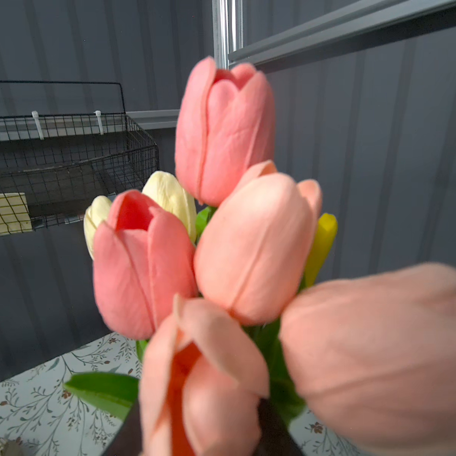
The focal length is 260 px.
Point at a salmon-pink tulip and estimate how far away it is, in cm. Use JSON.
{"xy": [225, 125], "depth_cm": 7.8}
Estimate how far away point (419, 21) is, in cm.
27.7
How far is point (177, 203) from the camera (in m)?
0.121
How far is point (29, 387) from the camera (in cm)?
40.6
